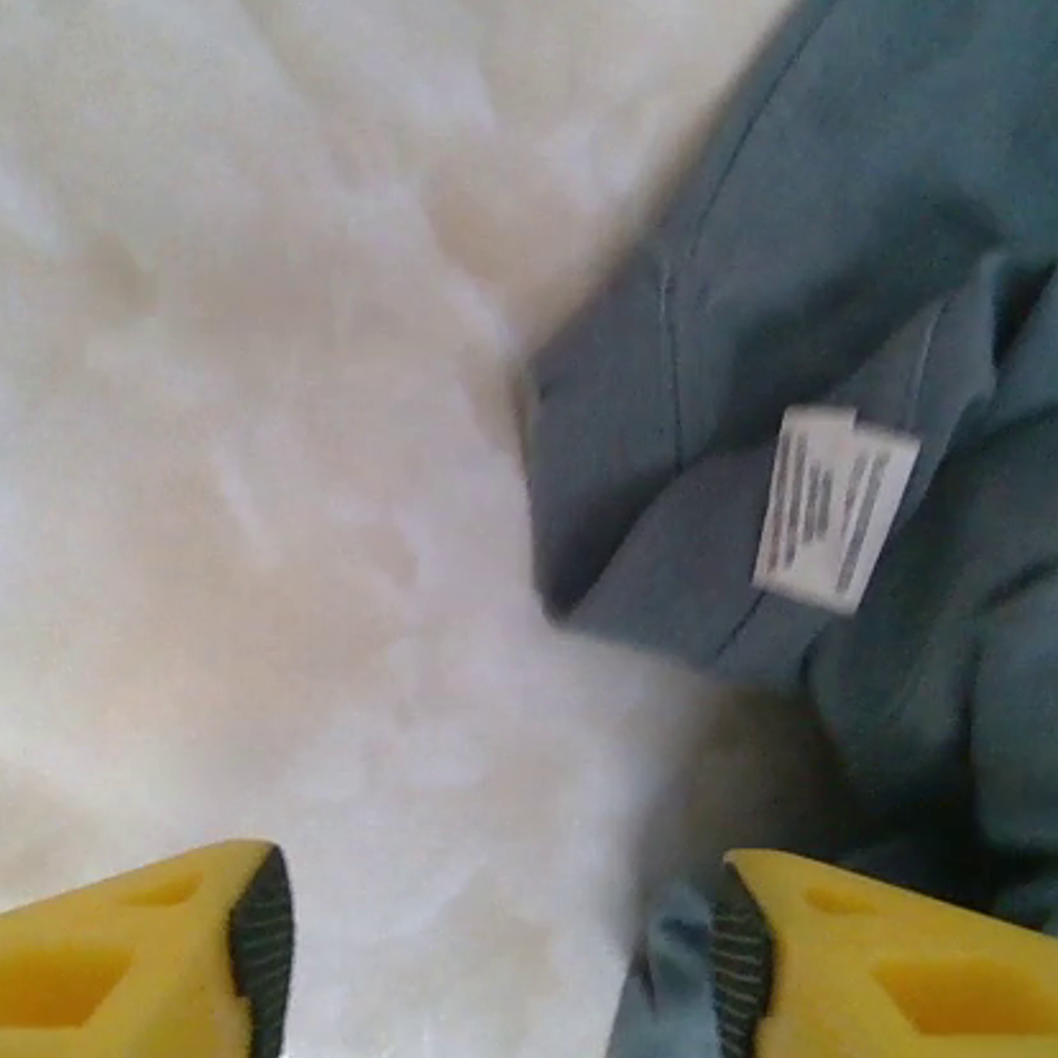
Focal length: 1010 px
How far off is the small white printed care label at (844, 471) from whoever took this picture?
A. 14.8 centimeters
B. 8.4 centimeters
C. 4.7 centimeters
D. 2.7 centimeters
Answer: A. 14.8 centimeters
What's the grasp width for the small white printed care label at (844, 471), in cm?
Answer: 1.8 centimeters
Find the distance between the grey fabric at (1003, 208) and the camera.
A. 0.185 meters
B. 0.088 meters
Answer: A. 0.185 meters
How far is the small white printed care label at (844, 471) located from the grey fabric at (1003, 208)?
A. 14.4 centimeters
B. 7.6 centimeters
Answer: B. 7.6 centimeters
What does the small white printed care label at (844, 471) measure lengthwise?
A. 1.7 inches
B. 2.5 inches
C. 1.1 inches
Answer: C. 1.1 inches
